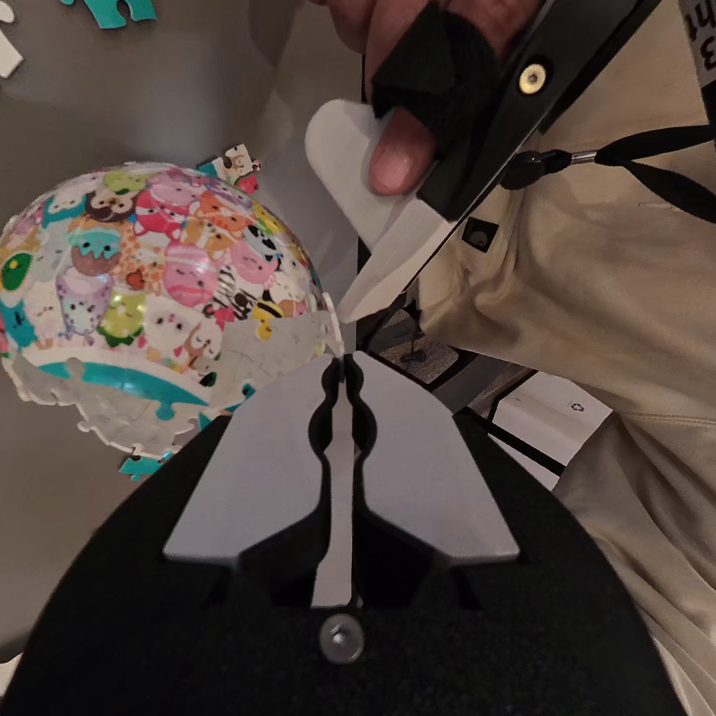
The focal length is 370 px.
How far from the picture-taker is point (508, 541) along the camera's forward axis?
0.06 metres

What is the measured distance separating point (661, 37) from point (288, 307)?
11.96 inches

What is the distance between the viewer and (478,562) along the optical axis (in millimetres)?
60

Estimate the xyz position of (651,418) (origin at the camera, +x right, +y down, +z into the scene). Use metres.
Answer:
(0.246, 0.052, 0.313)

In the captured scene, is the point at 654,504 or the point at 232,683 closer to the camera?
the point at 232,683

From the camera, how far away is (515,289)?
16.63 inches

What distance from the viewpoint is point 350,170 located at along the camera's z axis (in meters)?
0.13

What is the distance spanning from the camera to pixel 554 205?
34.9cm

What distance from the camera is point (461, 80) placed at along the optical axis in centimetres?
10.2

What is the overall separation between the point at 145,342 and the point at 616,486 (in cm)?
37.4

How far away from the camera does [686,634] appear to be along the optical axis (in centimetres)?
24.7

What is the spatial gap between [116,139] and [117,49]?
3.4cm

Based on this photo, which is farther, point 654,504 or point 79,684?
point 654,504

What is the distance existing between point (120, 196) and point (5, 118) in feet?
0.31

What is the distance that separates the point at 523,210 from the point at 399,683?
0.41 meters

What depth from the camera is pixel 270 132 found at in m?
0.23

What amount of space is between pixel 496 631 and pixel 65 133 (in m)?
0.23

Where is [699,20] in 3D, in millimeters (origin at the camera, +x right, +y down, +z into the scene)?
(111, -109, 132)

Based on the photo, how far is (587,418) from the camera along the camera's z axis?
216.6 cm

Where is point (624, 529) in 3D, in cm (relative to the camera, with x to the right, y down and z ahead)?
(21.4, 14.0, 29.2)
